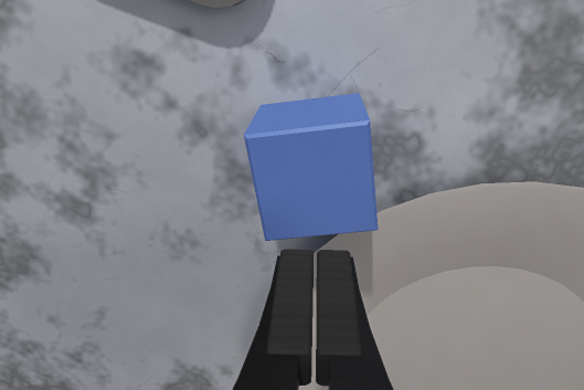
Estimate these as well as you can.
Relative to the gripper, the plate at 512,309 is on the right.
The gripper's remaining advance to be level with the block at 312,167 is 0.046 metres.
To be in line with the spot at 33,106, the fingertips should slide 0.129 metres left.
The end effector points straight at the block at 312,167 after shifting 0.001 metres left and 0.007 metres up.
